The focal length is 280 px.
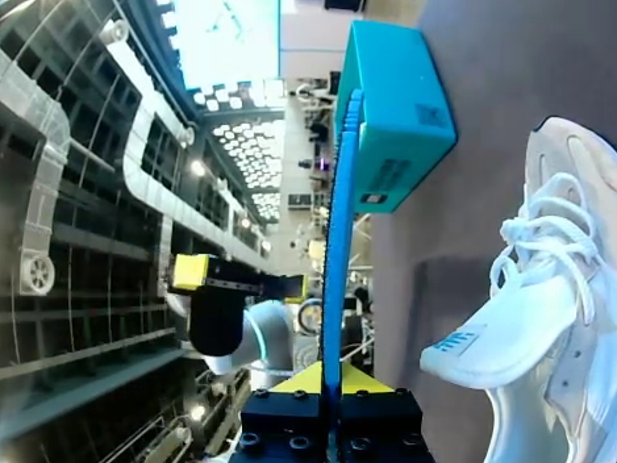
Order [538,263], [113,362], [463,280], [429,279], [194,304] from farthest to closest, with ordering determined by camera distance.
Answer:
[113,362] → [429,279] → [463,280] → [194,304] → [538,263]

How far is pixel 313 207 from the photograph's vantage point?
7.658 meters

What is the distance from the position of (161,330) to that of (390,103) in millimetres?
7573

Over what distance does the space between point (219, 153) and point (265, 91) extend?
2.393 metres

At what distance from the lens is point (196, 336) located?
0.267m

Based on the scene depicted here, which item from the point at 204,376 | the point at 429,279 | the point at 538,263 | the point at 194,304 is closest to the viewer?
the point at 538,263

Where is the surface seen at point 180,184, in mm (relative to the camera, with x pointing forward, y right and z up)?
(7288, -3658, 1399)

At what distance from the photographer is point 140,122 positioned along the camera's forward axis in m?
4.976

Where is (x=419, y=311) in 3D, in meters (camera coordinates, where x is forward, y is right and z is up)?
(0.498, 0.217, -0.154)

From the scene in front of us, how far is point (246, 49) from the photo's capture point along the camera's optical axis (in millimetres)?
1430

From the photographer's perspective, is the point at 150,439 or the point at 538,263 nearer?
the point at 538,263

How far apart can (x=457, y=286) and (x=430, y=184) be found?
0.633 feet

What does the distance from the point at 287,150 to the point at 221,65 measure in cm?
624.6

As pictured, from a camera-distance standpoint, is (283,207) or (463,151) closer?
(463,151)

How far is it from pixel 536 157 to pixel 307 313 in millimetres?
3258

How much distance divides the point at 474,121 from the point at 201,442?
947.2 centimetres

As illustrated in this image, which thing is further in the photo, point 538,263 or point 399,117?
point 399,117

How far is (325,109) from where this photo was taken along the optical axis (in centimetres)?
723.4

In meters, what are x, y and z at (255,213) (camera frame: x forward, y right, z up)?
(8.425, -1.619, 0.560)

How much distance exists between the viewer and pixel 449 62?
1.132ft

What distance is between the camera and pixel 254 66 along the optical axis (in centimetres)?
154.7

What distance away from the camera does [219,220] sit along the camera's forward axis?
8402 millimetres

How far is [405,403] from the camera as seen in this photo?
0.072 metres
